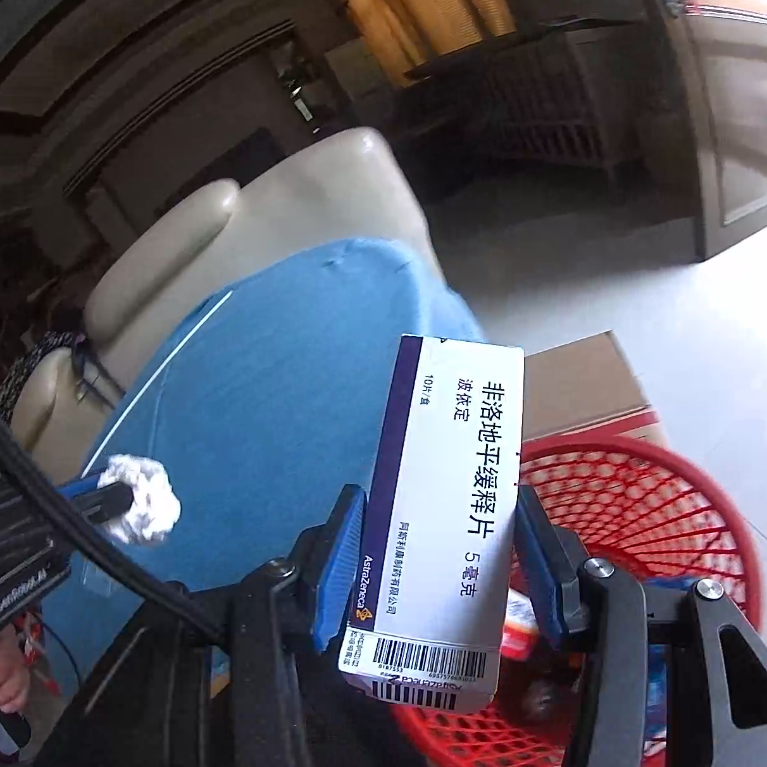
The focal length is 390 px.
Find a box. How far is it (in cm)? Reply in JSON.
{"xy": [425, 617], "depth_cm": 9.5}
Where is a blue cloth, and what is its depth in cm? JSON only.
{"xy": [267, 411], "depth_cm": 36.3}
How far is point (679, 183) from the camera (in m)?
1.29
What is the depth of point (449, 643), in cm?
9.1
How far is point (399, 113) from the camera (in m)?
3.64
